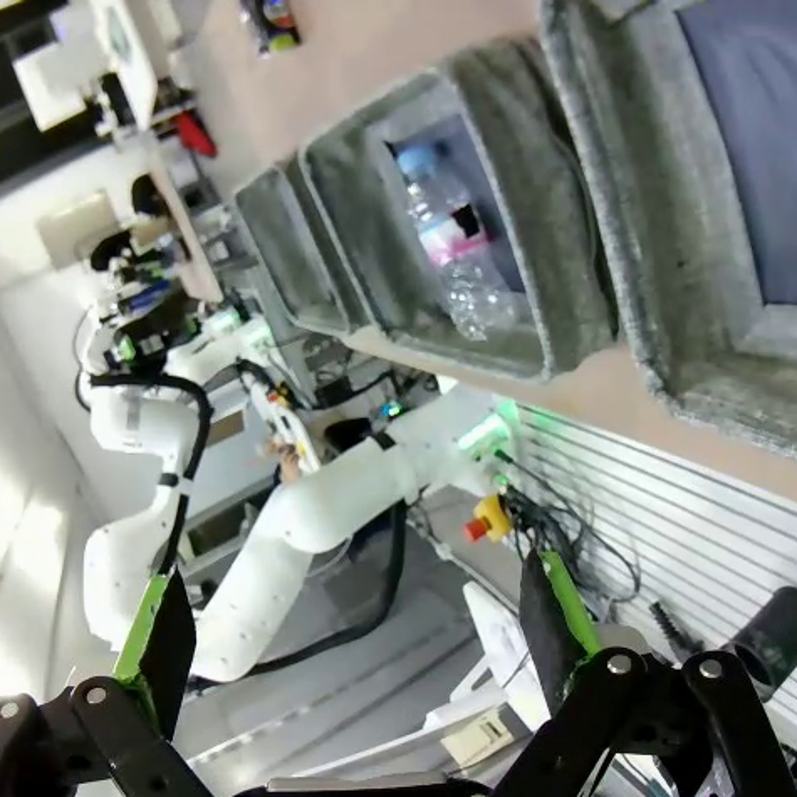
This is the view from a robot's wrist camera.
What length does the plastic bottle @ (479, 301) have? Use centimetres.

Best guess, 17 centimetres.

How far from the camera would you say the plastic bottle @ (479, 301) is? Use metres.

About 0.48 metres from the camera.

